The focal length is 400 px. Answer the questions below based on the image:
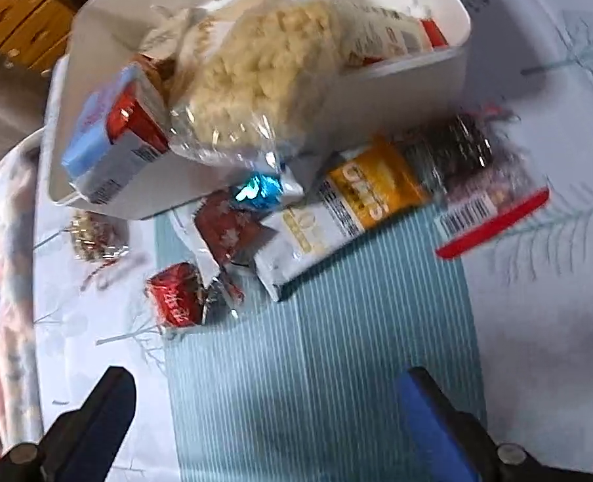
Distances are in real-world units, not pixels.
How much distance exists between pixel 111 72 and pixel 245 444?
1.244ft

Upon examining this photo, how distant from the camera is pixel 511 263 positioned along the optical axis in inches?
8.83

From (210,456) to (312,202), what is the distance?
0.203 meters

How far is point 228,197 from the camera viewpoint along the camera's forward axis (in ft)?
0.978

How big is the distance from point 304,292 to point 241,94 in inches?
5.75

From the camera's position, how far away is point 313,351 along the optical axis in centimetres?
25.9

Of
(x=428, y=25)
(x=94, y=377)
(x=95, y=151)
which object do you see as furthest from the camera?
(x=94, y=377)

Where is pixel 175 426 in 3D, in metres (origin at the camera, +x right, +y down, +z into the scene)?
(-0.095, 0.148, 0.286)

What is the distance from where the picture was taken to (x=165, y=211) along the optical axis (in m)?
0.335

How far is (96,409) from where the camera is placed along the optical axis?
0.283 ft

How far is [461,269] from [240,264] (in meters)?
0.146

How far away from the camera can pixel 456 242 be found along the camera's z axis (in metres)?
0.239

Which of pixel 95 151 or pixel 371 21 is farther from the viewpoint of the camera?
pixel 371 21

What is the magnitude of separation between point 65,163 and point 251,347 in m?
0.175

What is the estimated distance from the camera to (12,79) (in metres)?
1.138

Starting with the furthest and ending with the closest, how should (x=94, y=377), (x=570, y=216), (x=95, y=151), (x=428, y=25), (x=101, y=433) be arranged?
(x=94, y=377) → (x=428, y=25) → (x=570, y=216) → (x=95, y=151) → (x=101, y=433)

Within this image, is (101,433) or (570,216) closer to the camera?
(101,433)

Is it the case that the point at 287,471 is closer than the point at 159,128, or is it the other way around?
the point at 159,128

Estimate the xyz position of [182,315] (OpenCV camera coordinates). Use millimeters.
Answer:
(-82, 53, 275)

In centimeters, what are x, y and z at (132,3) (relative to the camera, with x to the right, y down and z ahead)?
(-17.0, -25.9, 35.1)

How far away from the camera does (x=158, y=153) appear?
0.210 meters

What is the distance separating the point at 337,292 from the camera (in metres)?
0.263

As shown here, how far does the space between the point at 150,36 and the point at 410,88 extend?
0.299 meters
